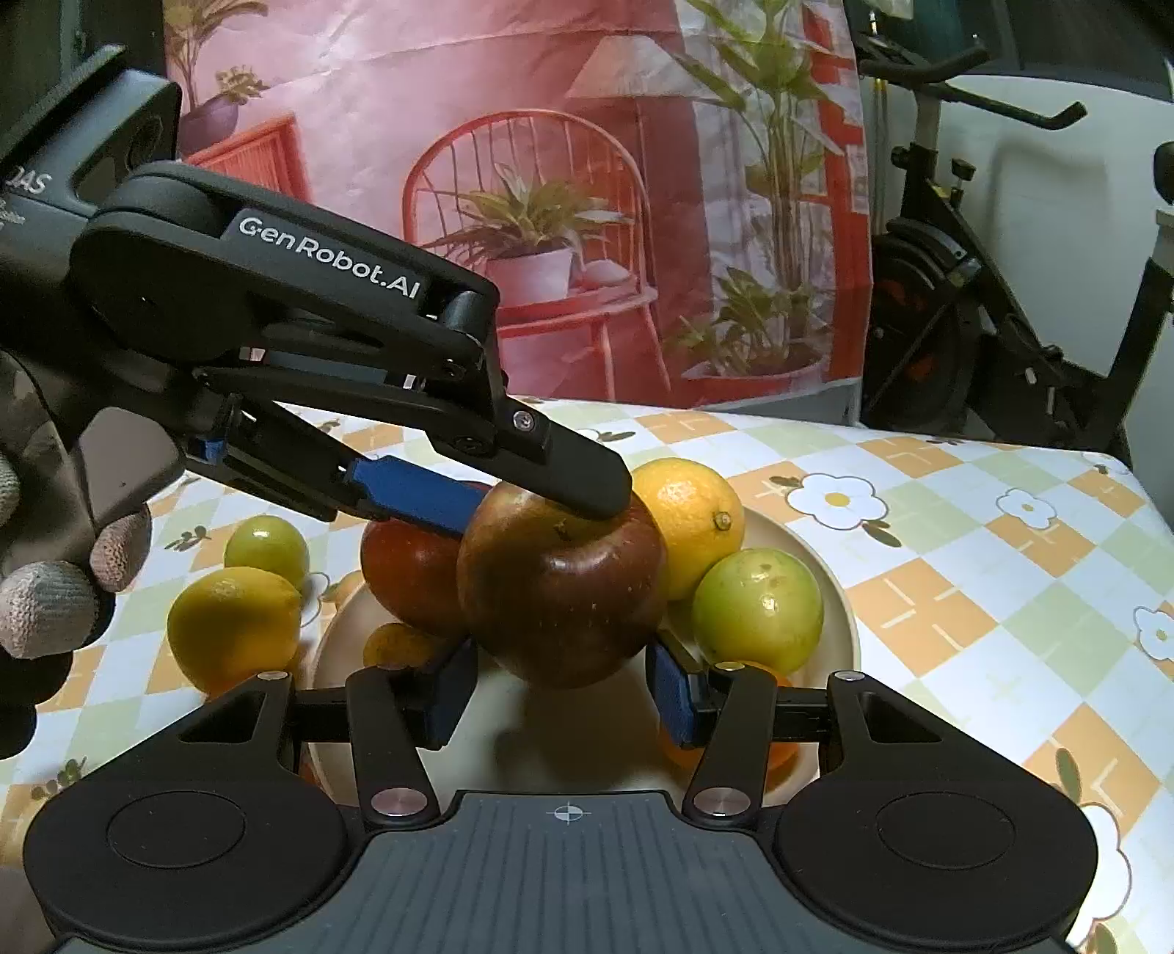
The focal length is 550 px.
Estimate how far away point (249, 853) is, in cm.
4.2
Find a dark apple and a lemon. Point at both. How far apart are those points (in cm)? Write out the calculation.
Dark apple: at (560, 594), depth: about 12.3 cm
Lemon: at (690, 501), depth: about 18.4 cm
Gap across the image: about 5.0 cm
Depth gap = 18.4 - 12.3 = 6.1 cm
Total distance = sqrt(gap across the image^2 + depth gap^2) = sqrt(5.0^2 + 6.1^2) = 7.9 cm
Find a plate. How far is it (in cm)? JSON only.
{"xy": [519, 737], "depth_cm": 17.6}
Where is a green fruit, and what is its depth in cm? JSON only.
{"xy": [760, 604], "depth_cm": 15.6}
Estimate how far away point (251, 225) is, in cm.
7.0
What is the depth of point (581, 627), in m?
0.12
